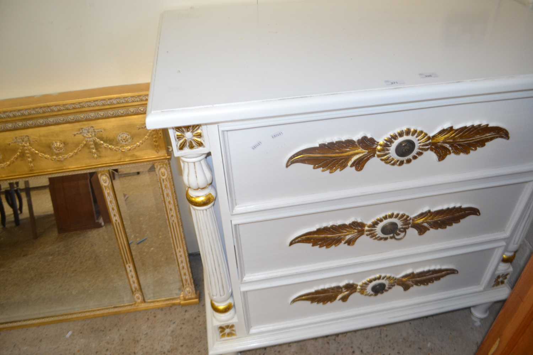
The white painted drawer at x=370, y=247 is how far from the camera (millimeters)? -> 1424
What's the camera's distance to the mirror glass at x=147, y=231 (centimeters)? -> 180.6
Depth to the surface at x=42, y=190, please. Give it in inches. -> 67.2
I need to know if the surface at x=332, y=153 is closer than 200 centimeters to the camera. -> yes
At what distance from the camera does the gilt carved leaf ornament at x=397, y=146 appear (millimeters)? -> 1240
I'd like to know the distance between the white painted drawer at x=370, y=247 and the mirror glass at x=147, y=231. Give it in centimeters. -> 76.1
